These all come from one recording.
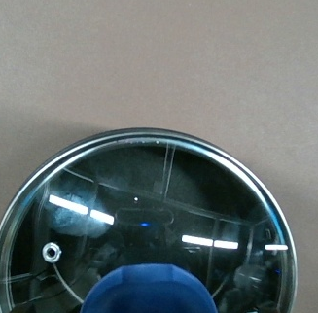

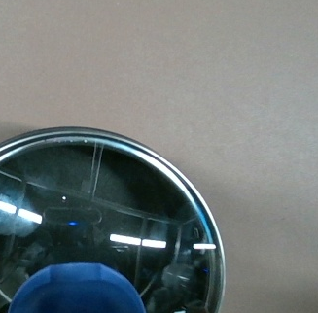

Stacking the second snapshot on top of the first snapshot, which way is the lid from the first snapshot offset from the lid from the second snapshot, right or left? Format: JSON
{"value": "right"}
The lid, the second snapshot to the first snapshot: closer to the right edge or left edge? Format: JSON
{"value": "right edge"}
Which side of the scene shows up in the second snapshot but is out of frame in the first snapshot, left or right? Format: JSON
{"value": "right"}
